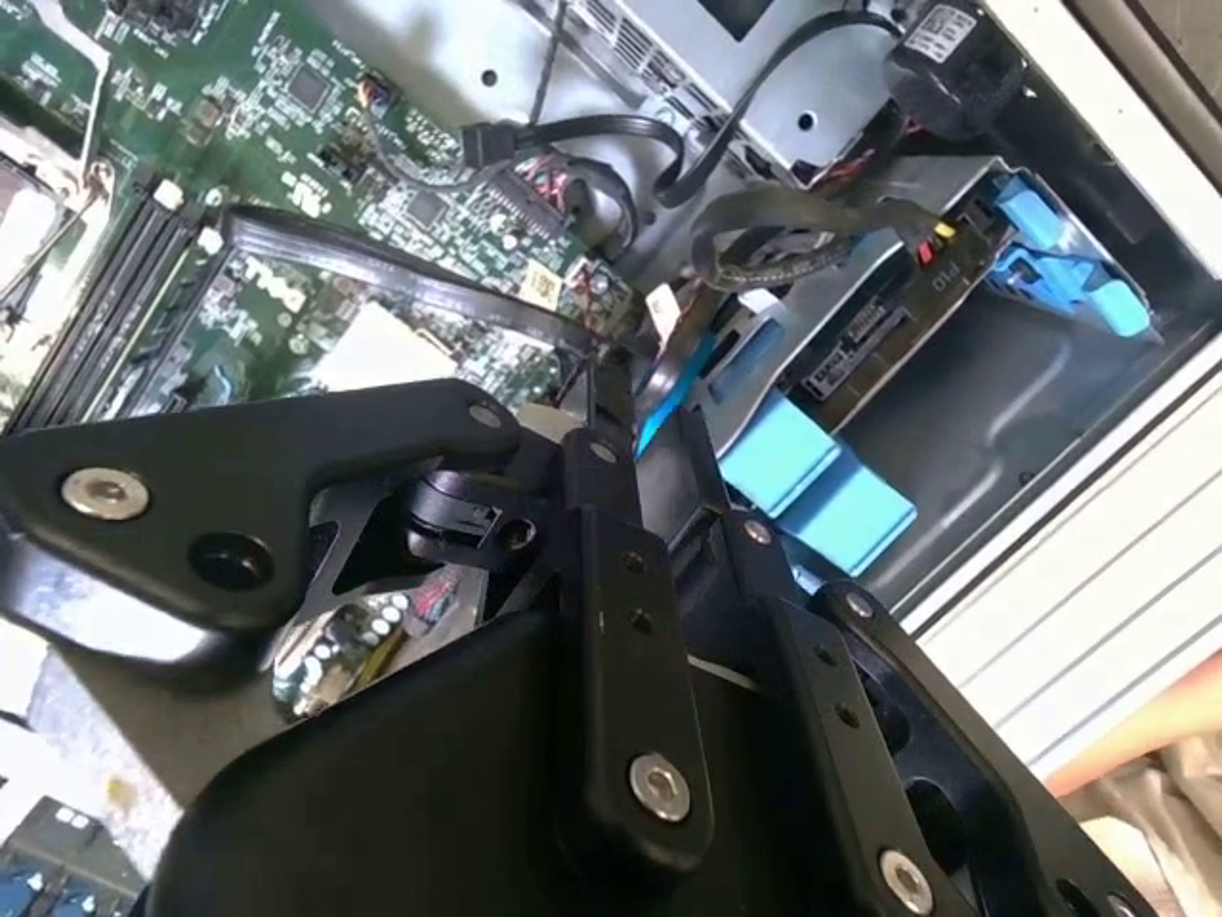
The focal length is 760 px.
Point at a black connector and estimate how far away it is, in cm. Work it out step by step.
Location: (489, 144)
Edges: (463, 146), (518, 146)
Size in the image = 518 - 463 = 55 px
Actual size ~ 2.0 cm
Distance = focal length * actual size / size in the image = 760 * 2.0 / 55 = 27.6 cm
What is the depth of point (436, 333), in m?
0.315
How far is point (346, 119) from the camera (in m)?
0.284
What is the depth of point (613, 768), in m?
0.064
